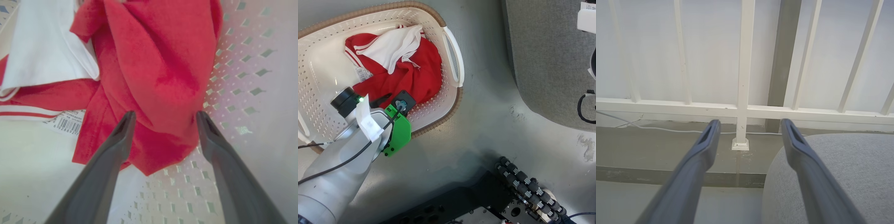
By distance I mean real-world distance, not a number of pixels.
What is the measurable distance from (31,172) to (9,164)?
0.070 feet

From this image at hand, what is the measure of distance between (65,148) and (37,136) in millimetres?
29

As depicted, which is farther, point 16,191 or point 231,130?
point 16,191

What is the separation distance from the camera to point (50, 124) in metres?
0.162

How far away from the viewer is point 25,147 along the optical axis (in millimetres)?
161

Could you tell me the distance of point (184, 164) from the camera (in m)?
0.134

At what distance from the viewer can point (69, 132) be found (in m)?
0.165

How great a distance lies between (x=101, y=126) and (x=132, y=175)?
0.074 meters

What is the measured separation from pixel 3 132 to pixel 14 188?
0.057 m

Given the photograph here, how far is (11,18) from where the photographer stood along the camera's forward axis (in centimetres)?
13.3

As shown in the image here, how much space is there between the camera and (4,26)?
0.131 metres

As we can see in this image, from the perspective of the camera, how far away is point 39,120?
0.515 ft

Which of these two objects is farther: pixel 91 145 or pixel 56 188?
pixel 56 188

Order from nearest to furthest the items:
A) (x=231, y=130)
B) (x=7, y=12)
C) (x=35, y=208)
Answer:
(x=231, y=130) → (x=7, y=12) → (x=35, y=208)

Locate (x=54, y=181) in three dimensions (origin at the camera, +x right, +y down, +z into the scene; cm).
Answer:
(-10.1, 7.4, 16.8)

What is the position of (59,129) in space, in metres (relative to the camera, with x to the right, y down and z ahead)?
(-0.093, 0.018, 0.164)

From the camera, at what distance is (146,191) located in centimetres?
16.3

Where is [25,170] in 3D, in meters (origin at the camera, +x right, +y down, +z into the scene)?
(-0.127, 0.060, 0.161)

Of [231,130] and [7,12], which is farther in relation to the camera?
[7,12]

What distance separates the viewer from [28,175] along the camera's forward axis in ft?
0.530

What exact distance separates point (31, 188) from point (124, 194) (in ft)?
0.311

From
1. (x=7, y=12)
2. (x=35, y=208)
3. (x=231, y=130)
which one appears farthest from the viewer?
(x=35, y=208)

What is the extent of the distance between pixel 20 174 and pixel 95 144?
89 mm
